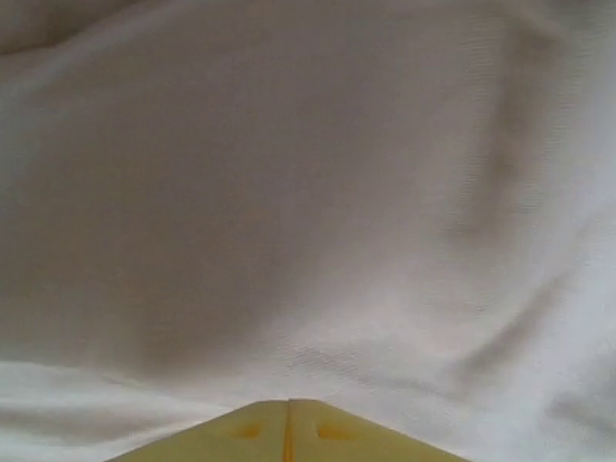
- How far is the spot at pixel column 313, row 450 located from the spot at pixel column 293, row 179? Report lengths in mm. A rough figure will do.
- 38 mm.
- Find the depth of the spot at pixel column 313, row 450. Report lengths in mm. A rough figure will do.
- 74 mm.
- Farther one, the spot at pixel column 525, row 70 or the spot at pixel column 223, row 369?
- The spot at pixel column 223, row 369.
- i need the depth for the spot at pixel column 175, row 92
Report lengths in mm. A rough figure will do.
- 77 mm.
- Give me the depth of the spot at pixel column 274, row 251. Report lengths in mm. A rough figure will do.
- 98 mm.
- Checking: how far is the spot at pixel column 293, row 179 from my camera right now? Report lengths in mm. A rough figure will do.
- 90 mm.
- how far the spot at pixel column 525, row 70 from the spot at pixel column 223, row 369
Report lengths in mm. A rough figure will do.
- 73 mm.
